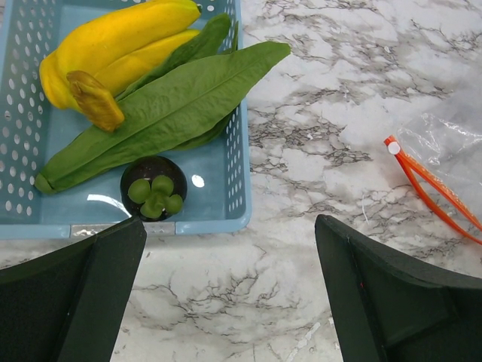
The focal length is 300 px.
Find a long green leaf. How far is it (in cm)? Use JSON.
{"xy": [175, 108], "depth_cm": 27.5}
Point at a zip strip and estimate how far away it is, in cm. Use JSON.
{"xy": [407, 161], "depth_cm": 36.5}
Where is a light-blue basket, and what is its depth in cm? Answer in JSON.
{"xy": [35, 130], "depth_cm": 29.3}
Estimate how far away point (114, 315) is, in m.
0.113
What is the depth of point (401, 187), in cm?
39.3
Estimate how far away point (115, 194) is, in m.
0.312
